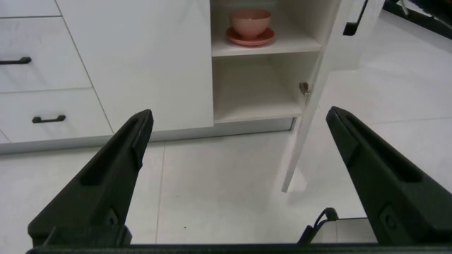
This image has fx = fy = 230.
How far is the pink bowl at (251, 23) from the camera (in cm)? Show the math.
Physical size ≈ 12.4 cm
Edges: (231, 23), (268, 23)
Size in the image = 268 − 231 = 37 px
Depth = focal length × physical size ÷ size in the image = 230 × 12.4 ÷ 37 = 77.1 cm
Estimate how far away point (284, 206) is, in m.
0.78
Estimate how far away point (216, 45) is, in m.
0.76
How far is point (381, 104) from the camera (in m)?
1.19
